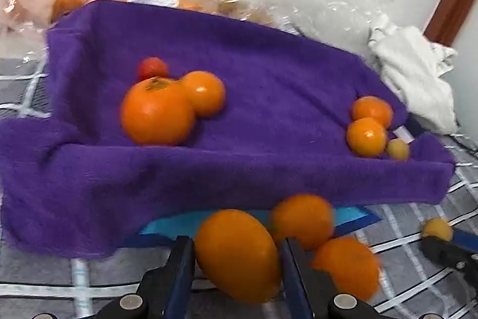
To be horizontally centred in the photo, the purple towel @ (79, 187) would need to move right.
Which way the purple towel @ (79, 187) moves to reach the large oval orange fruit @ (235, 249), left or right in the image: right.
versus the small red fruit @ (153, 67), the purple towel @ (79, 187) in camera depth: closer
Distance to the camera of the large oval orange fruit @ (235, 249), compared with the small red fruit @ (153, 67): closer.
